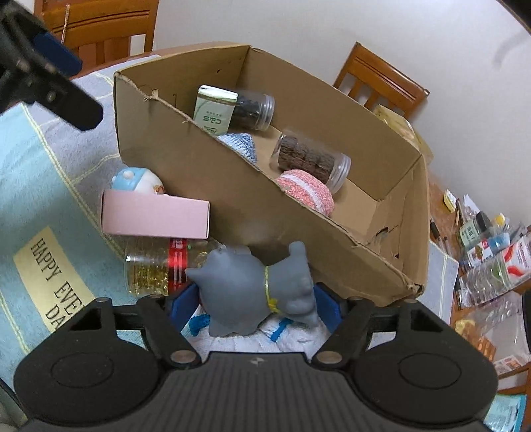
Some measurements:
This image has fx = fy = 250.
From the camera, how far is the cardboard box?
14.0 centimeters
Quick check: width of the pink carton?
2.8 centimeters
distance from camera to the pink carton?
15.5 centimeters
